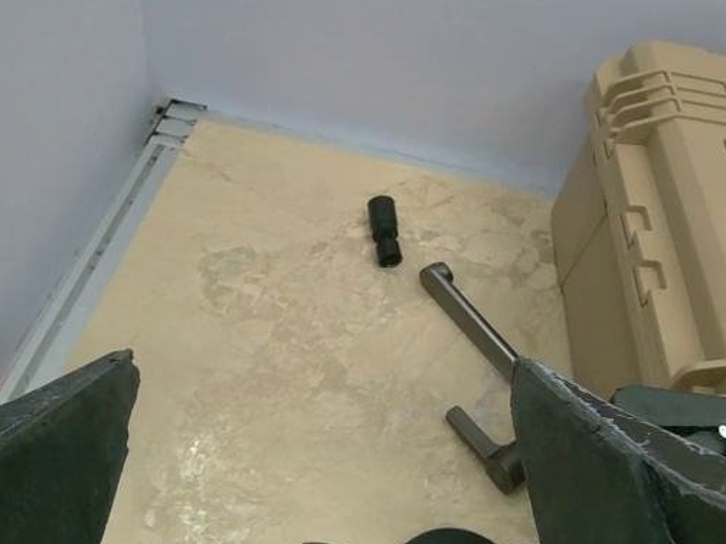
**Question:** At what distance from the camera does point <231, 71> appear? Answer in a sentence.
**Answer:** The depth of point <231, 71> is 67.4cm.

**Question:** How far away does point <298, 436> sit from the point where this was shot? Answer in a sentence.
**Answer:** In this image, the depth of point <298, 436> is roughly 48.3cm.

**Question:** Report the depth value at point <624, 91>. Answer in a sentence.
**Answer:** In camera coordinates, point <624, 91> has a depth of 48.7cm.

**Question:** From the camera's point of view, is point <707, 97> more than 32cm away? Yes or no?
**Answer:** yes

**Question:** Report the point-to-point distance between point <695, 92> and point <624, 91>. Answer in a sentence.
**Answer:** A straight line from point <695, 92> to point <624, 91> would be 5.0cm long.

**Question:** If you measured straight from point <707, 97> to point <231, 71> with a ruler, what would you get? Answer in a sentence.
**Answer:** The 3D distance between point <707, 97> and point <231, 71> comes to 46.5cm.

**Question:** In this picture, how far from the camera is point <203, 341>? Answer in a sentence.
**Answer:** In camera coordinates, point <203, 341> has a depth of 52.0cm.

**Question:** Tell me the distance between point <401, 393> and point <203, 341>. Answer in a sentence.
**Answer:** The actual distance between point <401, 393> and point <203, 341> is close to 17.1cm.

